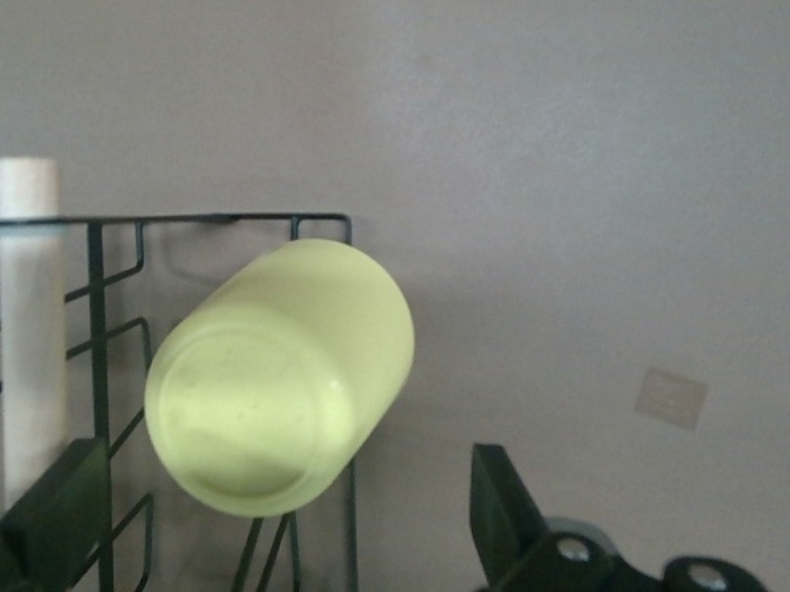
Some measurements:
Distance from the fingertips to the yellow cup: 3.5 cm.
